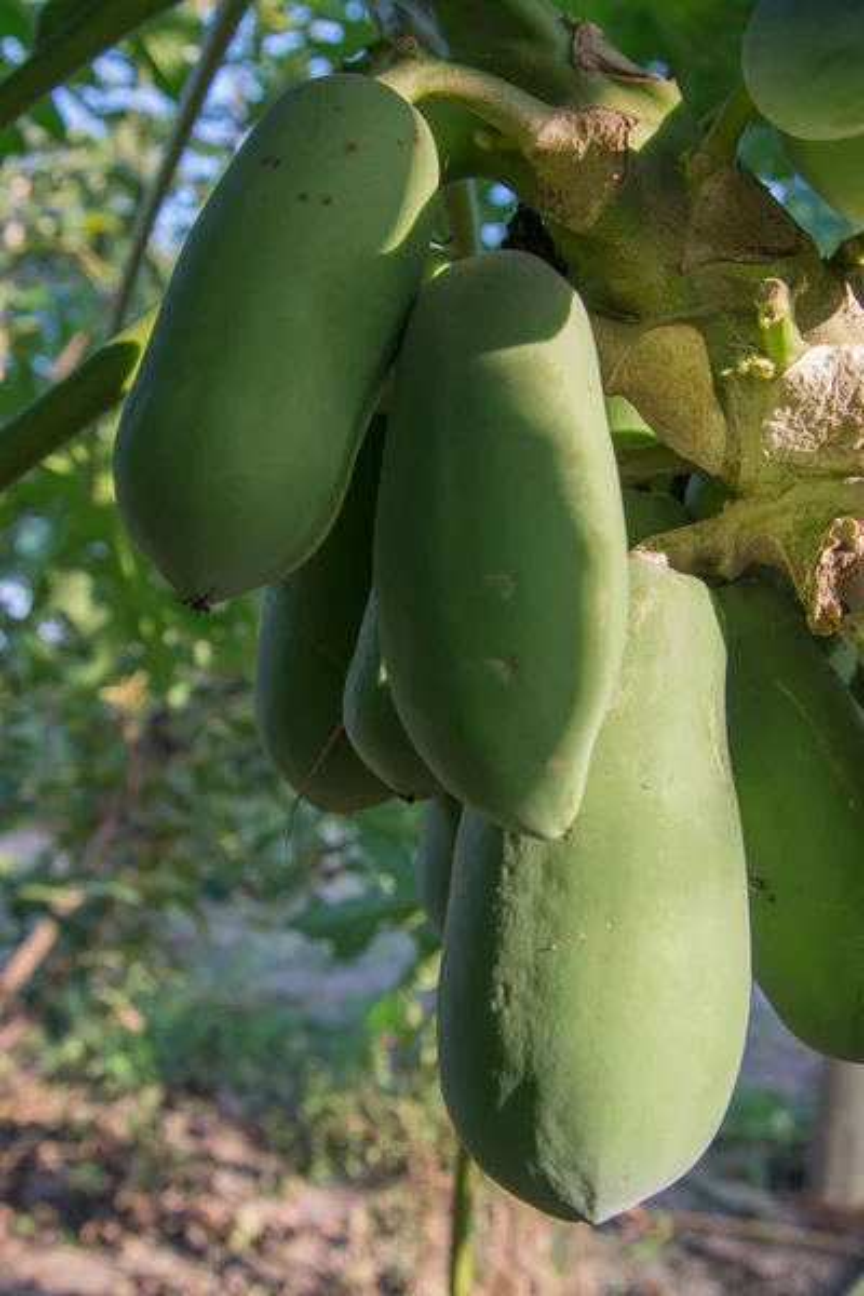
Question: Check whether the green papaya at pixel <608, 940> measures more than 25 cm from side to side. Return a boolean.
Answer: False

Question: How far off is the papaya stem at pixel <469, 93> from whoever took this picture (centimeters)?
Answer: Around 97.7 cm.

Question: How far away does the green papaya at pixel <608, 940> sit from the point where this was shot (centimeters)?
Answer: Around 87.1 cm.

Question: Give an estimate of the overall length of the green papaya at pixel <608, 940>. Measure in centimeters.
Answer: Around 25.0 cm.

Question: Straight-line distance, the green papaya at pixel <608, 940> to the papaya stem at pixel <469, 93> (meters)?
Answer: Around 0.369 m.

